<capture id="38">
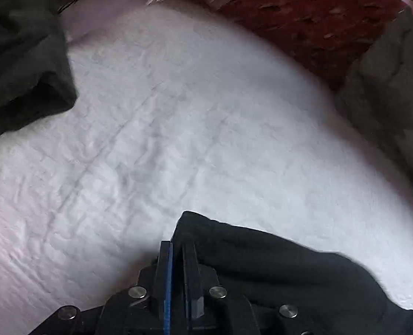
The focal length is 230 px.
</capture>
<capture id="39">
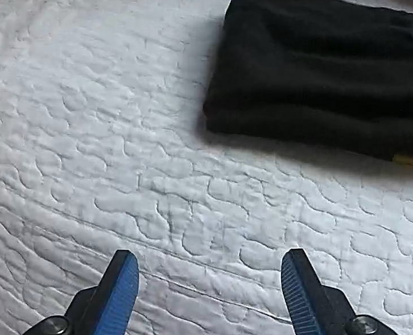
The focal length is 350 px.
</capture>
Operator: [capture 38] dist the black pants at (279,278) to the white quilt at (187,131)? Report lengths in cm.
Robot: 15.4 centimeters
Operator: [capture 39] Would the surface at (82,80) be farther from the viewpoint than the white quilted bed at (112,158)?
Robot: yes
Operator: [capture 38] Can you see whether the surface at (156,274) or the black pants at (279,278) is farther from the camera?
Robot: the black pants at (279,278)
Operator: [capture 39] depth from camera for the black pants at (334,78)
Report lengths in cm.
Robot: 21.1 centimeters
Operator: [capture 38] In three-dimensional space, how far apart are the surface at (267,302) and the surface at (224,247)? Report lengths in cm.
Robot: 5.7 centimeters
